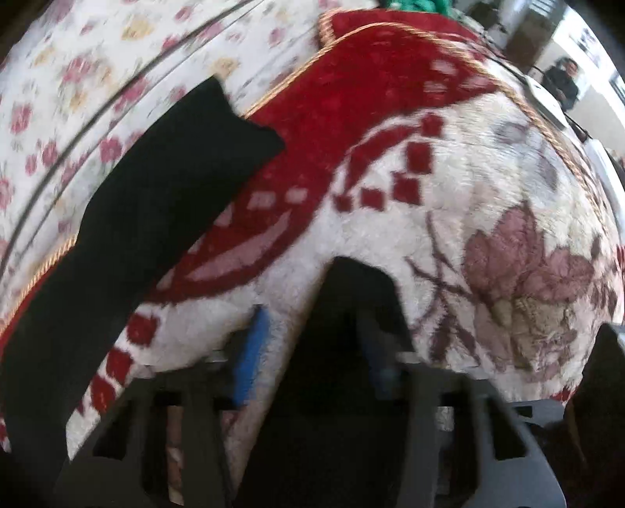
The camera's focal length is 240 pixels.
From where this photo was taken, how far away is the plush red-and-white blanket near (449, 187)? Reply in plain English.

From the lens, the plush red-and-white blanket near (449, 187) is about 16.5 cm away.

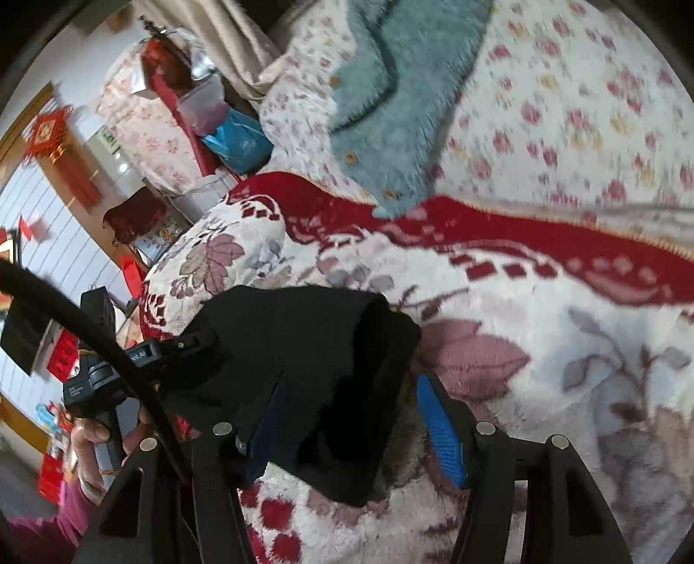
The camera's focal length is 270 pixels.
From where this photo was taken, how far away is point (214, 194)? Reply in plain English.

From the lens, point (214, 194) is about 125.3 cm away.

